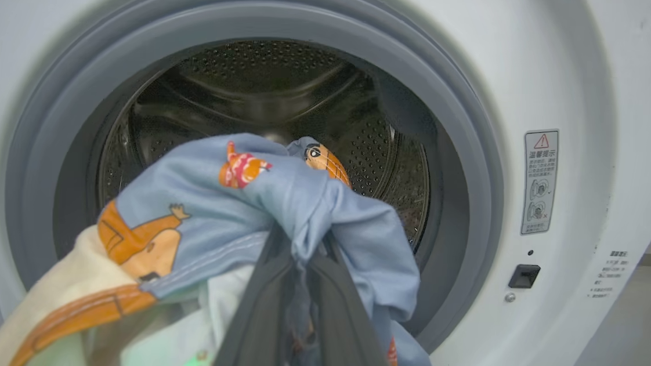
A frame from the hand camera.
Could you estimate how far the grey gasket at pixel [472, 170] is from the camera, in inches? 7.4 in, roughly.
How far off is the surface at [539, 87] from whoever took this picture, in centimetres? The depth is 17.6 cm.
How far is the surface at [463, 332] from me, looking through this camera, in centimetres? Estimated at 25.1 cm.
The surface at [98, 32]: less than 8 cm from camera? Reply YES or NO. NO
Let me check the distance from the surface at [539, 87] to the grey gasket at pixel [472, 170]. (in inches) ~2.5 in
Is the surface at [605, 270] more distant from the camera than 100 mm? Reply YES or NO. YES
